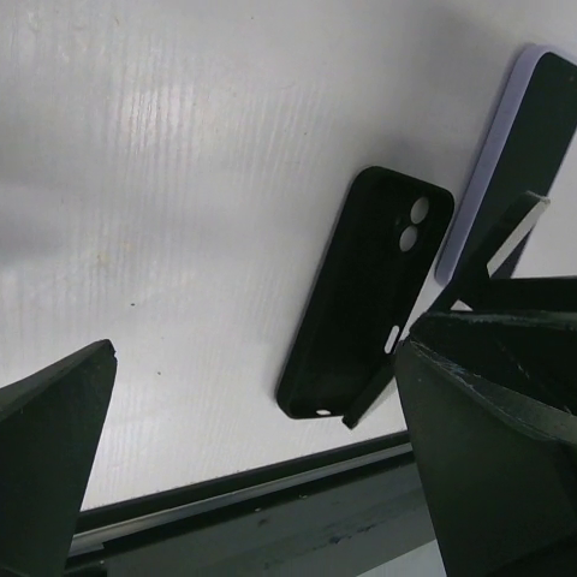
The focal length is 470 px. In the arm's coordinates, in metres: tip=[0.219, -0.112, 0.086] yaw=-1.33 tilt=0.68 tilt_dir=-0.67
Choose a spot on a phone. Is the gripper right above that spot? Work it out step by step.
Phone: at (548, 89)
Spot straight below the gripper: (166, 268)
Offset right in the image ~ 0.232 m
Offset up in the image ~ 0.064 m
Image right, in the arm's axes = (cos(yaw), sin(yaw)) = (cos(-1.33), sin(-1.33)) = (0.238, -0.971)
Image up, in the arm's axes = (-sin(yaw), cos(yaw)) = (0.971, 0.238)
Move = offset right * image right + offset up * image up = 0.232 * (0.238, -0.971) + 0.064 * (0.971, 0.238) = (0.117, -0.210) m
Goal = tip + move = (0.219, -0.112) + (0.117, -0.210) = (0.336, -0.322) m
Length of the move = sqrt(0.117**2 + (-0.210)**2) = 0.240 m
Lined up (within 0.02 m)? 0.240 >= 0.02, so no
